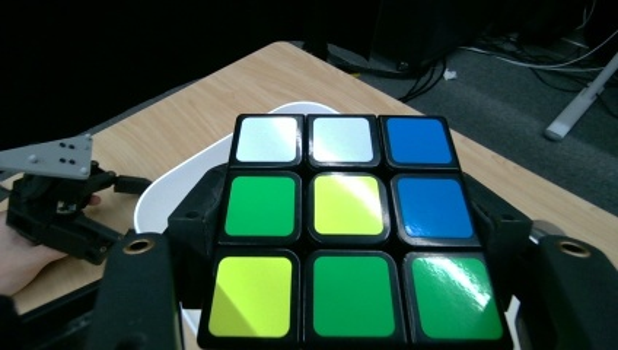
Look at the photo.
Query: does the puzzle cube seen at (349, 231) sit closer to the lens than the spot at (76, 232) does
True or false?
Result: True.
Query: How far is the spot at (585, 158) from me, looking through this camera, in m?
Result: Approximately 1.250 m.
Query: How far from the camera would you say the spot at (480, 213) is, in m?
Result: Approximately 0.072 m.
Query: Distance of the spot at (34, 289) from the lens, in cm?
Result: Approximately 33.5 cm.
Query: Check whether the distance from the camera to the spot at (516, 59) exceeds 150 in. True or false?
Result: False.
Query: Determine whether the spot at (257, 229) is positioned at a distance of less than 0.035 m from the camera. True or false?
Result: False.
